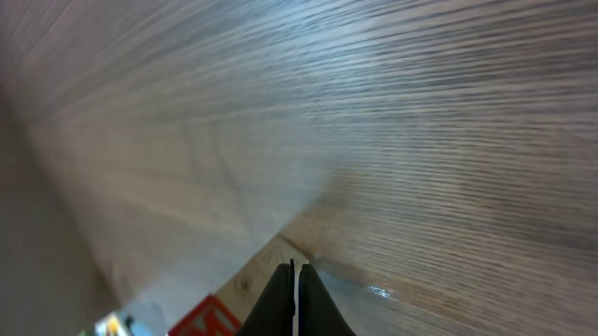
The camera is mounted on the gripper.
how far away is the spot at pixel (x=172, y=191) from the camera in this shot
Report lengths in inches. 11.2 in.
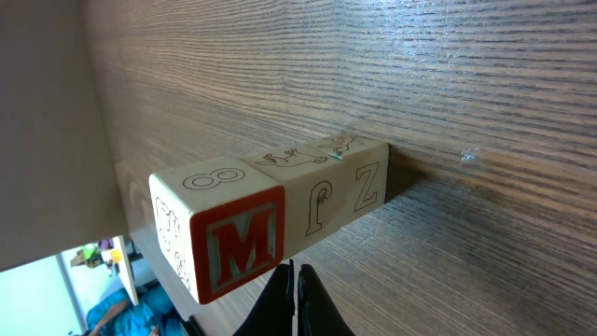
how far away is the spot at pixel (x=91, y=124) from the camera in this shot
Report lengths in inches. 24.8 in.
